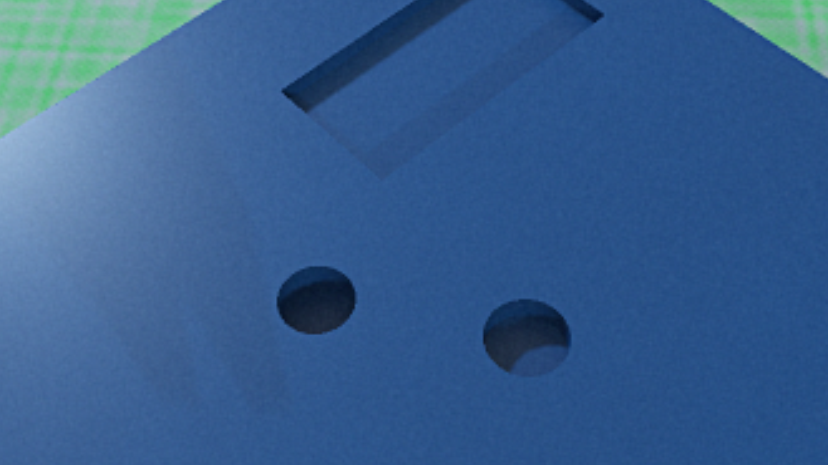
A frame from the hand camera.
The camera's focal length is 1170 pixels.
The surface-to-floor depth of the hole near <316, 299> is 0.007 metres.
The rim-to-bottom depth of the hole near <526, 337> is 0.005 metres.
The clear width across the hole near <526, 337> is 0.013 metres.
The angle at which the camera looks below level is 56°.
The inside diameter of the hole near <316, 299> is 0.012 metres.
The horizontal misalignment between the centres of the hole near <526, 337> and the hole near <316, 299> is 0.032 metres.
